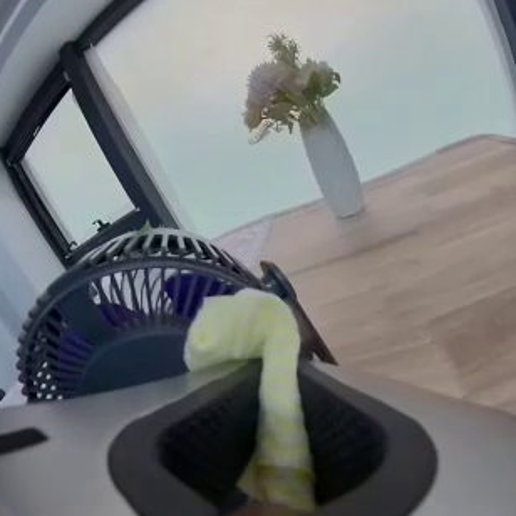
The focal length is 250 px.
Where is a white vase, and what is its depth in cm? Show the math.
Location: (334, 170)
Endpoints: (314, 176), (352, 159)
Apparent size = √((352 − 314)² + (176 − 159)²) = 42 px
Actual size ≈ 7.3 cm
Depth = focal length × actual size / apparent size = 250 × 7.3 / 42 = 43.5 cm
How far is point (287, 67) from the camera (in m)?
0.334
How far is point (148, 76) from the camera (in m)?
0.913
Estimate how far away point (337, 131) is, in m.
0.406
